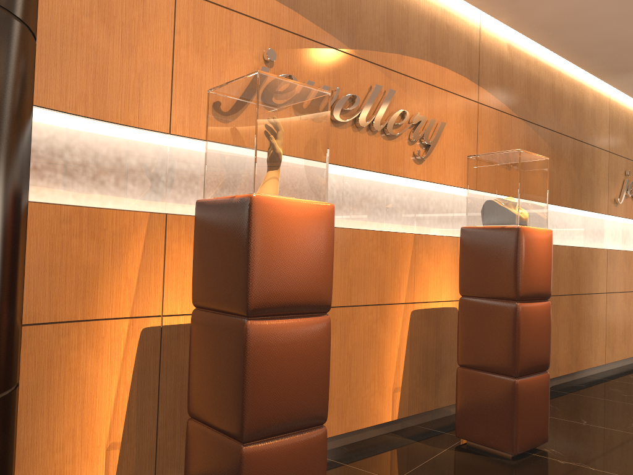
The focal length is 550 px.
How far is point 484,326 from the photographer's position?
366 cm

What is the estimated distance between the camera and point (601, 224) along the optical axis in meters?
6.34

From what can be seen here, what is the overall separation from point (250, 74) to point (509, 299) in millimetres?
2280

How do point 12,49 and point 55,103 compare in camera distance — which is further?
point 55,103

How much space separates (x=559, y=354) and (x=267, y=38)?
172 inches

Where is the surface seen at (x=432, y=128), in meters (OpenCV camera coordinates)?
(0.89, -0.83, 4.22)

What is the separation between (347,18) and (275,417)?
8.56 feet

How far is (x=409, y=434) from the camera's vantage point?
394cm

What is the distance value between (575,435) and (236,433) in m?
3.00

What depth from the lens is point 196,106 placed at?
2.88 metres

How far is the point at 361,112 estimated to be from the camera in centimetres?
364

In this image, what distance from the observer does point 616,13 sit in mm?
4472

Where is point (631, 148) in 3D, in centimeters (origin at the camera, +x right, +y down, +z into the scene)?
(399, -113, 695)

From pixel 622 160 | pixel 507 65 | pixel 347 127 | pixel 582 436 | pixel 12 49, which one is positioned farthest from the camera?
pixel 622 160

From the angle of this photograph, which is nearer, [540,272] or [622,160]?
[540,272]

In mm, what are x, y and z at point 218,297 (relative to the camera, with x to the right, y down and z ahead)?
(-407, 250, 2278)

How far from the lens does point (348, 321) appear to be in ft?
11.9

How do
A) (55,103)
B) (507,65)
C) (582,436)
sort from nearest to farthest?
(55,103) → (582,436) → (507,65)

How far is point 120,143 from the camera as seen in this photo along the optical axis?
8.55ft

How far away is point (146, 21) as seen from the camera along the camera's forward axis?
269 cm

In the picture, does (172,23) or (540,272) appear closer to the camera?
(172,23)

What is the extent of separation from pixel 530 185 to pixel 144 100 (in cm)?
248

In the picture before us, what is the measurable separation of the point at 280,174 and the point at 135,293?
98cm
